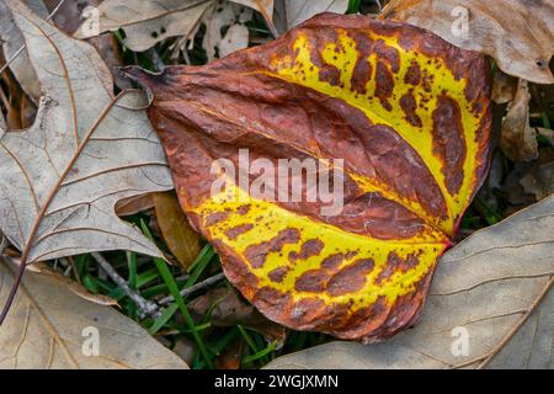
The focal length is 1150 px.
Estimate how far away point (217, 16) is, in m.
0.300
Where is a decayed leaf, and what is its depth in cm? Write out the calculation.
Location: (333, 117)
Opposite edges: (150, 117), (470, 198)
Apparent size = √((470 - 150)² + (198 - 117)²) = 330 px
Actual size ≈ 7.8 cm
Distance = focal length · actual size / apparent size = 1150 · 7.8 / 330 = 27.2 cm
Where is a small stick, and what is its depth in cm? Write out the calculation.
Location: (127, 289)
Opposite edges: (92, 253), (158, 317)
Apparent size = √((158 - 92)² + (317 - 253)²) = 92 px
Actual size ≈ 2.3 cm
Distance = focal length · actual size / apparent size = 1150 · 2.3 / 92 = 28.8 cm
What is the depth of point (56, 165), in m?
0.279
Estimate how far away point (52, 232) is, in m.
0.278
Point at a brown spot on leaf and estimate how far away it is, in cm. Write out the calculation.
Location: (449, 142)
Opposite edges: (445, 95), (454, 193)
Apparent size = √((454 - 445)² + (193 - 95)²) = 98 px
Actual size ≈ 2.4 cm
Distance = focal length · actual size / apparent size = 1150 · 2.4 / 98 = 28.2 cm
